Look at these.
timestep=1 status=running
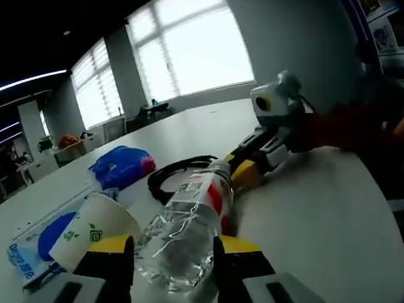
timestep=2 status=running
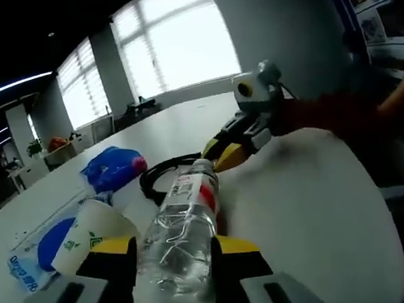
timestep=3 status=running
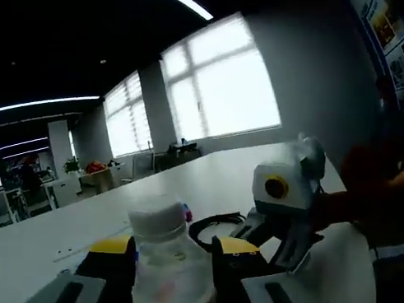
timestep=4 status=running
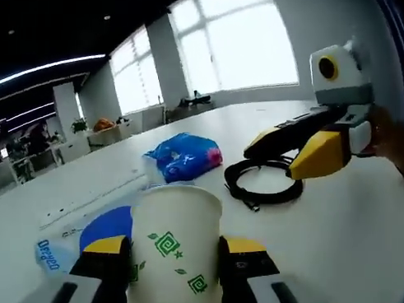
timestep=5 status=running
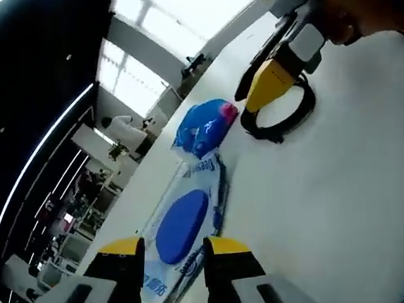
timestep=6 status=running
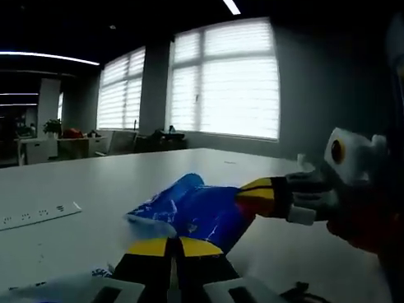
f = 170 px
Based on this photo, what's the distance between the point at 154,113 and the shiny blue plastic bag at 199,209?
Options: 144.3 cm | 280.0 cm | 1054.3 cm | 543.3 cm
280.0 cm
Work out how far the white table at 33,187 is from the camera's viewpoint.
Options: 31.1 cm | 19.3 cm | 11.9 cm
31.1 cm
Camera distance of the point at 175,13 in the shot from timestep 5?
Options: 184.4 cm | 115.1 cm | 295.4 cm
184.4 cm
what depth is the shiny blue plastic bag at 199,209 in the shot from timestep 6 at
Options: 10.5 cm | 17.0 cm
17.0 cm
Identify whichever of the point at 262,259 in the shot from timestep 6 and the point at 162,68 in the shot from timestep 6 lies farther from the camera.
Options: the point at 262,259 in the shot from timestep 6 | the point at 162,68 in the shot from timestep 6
the point at 162,68 in the shot from timestep 6
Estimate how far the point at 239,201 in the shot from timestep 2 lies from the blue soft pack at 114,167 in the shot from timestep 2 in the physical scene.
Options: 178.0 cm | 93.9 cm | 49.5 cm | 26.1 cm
26.1 cm
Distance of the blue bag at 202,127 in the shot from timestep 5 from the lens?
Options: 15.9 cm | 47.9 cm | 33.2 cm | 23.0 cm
33.2 cm
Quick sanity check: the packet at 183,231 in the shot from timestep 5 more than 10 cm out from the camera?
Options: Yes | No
Yes
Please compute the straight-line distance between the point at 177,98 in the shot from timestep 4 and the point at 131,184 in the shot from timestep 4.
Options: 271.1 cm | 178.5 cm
271.1 cm
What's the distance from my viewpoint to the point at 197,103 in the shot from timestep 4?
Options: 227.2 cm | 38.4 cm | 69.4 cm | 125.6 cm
227.2 cm
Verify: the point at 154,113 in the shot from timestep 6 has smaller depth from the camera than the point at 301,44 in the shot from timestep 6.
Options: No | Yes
No
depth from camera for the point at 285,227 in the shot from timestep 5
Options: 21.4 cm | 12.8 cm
12.8 cm
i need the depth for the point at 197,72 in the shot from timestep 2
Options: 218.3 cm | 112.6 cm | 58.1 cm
218.3 cm
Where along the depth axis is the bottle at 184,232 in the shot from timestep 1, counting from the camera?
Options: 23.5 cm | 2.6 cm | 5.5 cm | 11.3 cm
11.3 cm
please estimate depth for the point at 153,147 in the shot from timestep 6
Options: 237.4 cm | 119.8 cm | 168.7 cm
237.4 cm
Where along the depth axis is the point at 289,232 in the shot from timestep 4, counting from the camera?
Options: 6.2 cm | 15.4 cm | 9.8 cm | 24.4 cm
15.4 cm
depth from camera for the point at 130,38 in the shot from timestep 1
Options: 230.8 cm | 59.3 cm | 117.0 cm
230.8 cm
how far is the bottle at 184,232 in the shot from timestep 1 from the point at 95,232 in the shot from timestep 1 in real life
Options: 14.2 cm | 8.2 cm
8.2 cm
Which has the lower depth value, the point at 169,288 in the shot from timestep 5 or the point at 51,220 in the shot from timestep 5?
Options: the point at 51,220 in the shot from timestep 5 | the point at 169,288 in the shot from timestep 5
the point at 169,288 in the shot from timestep 5
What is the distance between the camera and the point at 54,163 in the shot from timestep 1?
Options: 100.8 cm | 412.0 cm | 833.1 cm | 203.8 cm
203.8 cm
